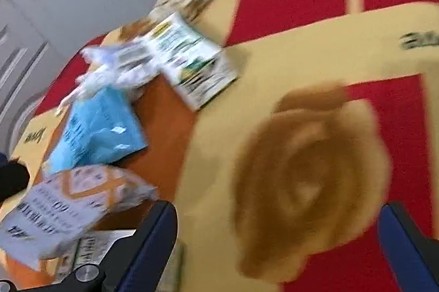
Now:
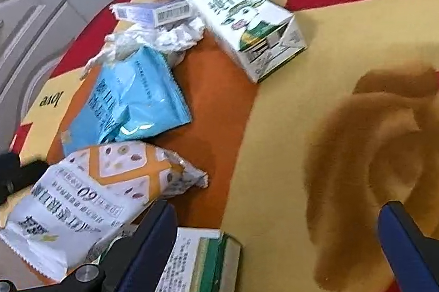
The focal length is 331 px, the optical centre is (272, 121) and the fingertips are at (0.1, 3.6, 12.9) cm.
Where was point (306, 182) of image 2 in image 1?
[233, 190]
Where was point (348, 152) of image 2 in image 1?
[266, 163]
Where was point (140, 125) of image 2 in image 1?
[104, 152]
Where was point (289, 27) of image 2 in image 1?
[219, 61]
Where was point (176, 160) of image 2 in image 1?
[131, 178]
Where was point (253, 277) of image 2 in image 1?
[191, 269]
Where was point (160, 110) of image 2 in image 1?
[120, 138]
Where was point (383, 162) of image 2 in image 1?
[295, 169]
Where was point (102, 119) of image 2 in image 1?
[75, 149]
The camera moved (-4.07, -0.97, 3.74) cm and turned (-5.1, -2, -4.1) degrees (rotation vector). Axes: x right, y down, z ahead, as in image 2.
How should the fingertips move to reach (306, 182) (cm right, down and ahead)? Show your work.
In image 1: (233, 190)
Lens distortion: small
Without the rotation = (233, 190) rotated by (5.1, 2, 4.1) degrees = (241, 157)
Parallax in x = 241 − 306 = -65 px
Pixels from centre = 241 − 272 = -31 px
Depth = (focal length × move right − pixels from centre × move ahead) ÷ parallax = (331 × (-4.07) − (-31) × 3.74) ÷ (-65) = (-1347.17 − (-115.94)) ÷ (-65) = -1231.23 ÷ (-65) = 18.9 cm
Right of the camera = (x − centre x) × depth ÷ focal length = (306 − 272) × 18.9 ÷ 331 = 1.9 cm
Down from the camera = (y − centre y) × depth ÷ focal length = (182 − 121) × 18.9 ÷ 331 = 3.5 cm
From the fingertips = (right, down, depth) − fingertips = (1.9, 3.5, 18.9) − (0.1, 3.6, 12.9) = (1.8, -0.1, 6.0) cm
Between the fingers? no
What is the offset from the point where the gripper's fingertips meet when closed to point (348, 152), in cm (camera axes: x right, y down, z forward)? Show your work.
In image 1: (266, 163)
Lens distortion: small
Without the rotation = (266, 163) rotated by (5.1, 2, 4.1) degrees = (276, 133)
Parallax in x = 276 − 348 = -72 px
Pixels from centre = 276 − 272 = 4 px
Depth = (focal length × move right − pixels from centre × move ahead) ÷ parallax = (331 × (-4.07) − 4 × 3.74) ÷ (-72) = (-1347.17 − 14.96) ÷ (-72) = -1362.13 ÷ (-72) = 18.9 cm
Right of the camera = (x − centre x) × depth ÷ focal length = (348 − 272) × 18.9 ÷ 331 = 4.3 cm
Down from the camera = (y − centre y) × depth ÷ focal length = (152 − 121) × 18.9 ÷ 331 = 1.8 cm
From the fingertips = (right, down, depth) − fingertips = (4.3, 1.8, 18.9) − (0.1, 3.6, 12.9) = (4.2, -1.8, 6.0) cm
Between the fingers? no
